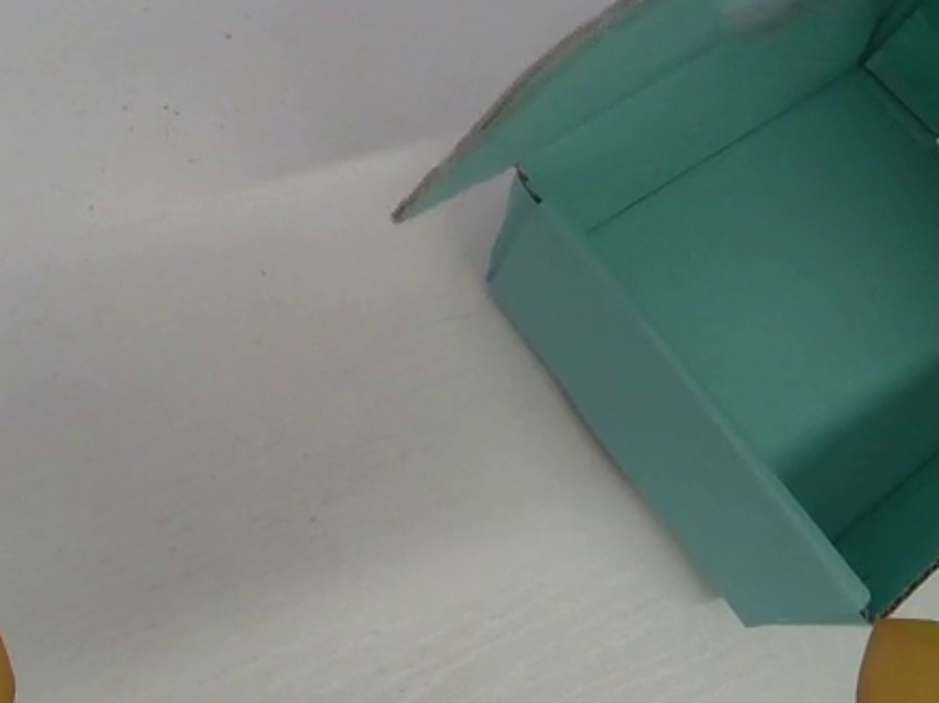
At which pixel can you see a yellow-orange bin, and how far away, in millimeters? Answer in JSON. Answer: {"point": null, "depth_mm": null}
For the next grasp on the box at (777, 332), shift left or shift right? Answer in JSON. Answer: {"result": "right"}
